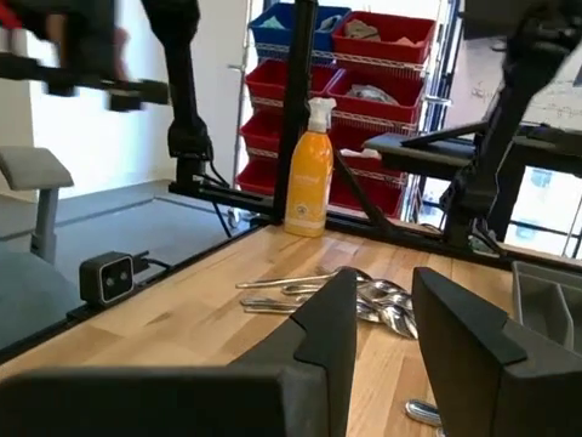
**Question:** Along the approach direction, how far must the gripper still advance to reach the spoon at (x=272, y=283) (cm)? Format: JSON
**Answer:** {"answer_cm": 37.2}

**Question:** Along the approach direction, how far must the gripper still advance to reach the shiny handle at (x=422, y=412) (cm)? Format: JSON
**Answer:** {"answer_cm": 16.6}

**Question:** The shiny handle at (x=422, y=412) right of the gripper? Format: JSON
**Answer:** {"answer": true}

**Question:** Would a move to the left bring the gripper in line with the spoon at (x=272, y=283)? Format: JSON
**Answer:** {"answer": true}

